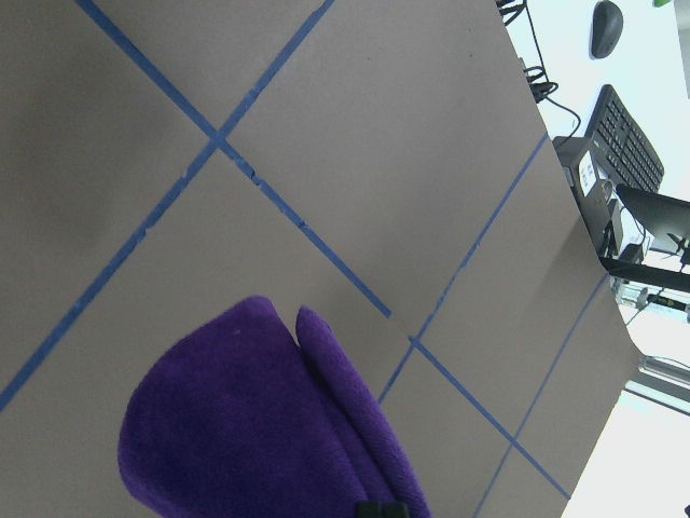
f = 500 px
The depth of the spot at pixel column 592, row 57 is 1032 mm.
In camera coordinates, the spot at pixel column 335, row 30 has a depth of 513 mm.
Comparing the spot at pixel column 602, row 258 with the spot at pixel column 178, row 119, the object at greater depth is the spot at pixel column 602, row 258.
The estimated depth of the spot at pixel column 467, row 468 from the camera is 869 mm.
The camera sees the spot at pixel column 613, row 262 at a depth of 1051 mm.
